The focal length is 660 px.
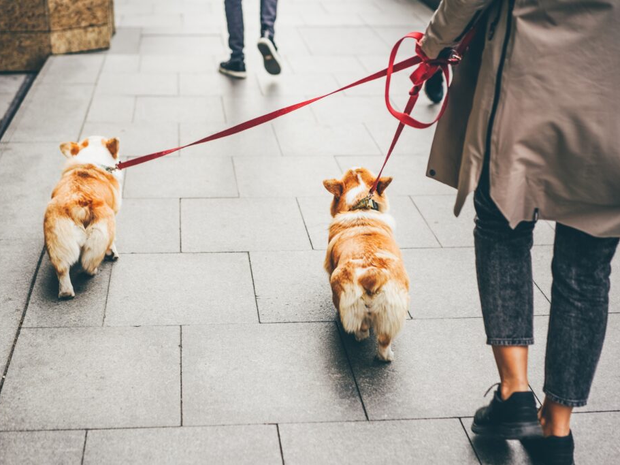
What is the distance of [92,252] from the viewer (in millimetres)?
3298

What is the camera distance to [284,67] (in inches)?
287

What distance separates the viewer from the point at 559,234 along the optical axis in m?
2.24

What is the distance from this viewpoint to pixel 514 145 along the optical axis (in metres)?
2.08

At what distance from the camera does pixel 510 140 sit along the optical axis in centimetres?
208

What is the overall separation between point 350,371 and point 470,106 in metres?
1.34

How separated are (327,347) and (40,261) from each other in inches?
68.5

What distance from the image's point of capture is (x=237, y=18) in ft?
22.0

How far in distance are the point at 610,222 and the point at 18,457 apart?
2.25 metres

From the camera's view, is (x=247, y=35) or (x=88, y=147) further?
(x=247, y=35)

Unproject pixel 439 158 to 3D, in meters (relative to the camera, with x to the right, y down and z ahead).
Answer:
(0.49, -0.28, 2.49)

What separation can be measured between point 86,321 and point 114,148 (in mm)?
1094

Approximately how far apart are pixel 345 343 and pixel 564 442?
114 cm

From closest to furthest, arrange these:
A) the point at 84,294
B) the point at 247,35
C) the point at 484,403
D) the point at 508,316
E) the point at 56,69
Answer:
the point at 508,316 → the point at 484,403 → the point at 84,294 → the point at 56,69 → the point at 247,35

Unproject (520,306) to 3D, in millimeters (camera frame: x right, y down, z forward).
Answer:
(764, 266, 2377)

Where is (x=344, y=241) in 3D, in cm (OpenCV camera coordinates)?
(16, 4, 309)

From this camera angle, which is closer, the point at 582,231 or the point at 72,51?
the point at 582,231

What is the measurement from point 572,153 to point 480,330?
1.48m

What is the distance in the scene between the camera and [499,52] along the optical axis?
2.04 m

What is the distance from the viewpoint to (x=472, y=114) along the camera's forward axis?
7.14 ft

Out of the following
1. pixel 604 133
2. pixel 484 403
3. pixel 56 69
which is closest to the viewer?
pixel 604 133

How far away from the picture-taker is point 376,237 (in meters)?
3.08

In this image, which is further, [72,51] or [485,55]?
[72,51]
